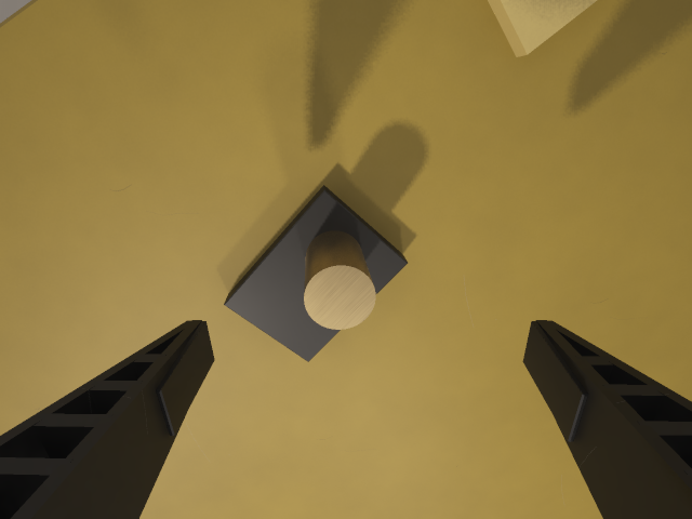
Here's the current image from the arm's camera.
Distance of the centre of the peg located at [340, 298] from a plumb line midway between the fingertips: 7 millimetres
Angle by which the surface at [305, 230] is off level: 0°
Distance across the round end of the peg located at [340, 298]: 26 millimetres
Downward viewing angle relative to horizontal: 68°
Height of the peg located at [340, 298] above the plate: 41 millimetres
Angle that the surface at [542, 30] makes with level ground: 0°
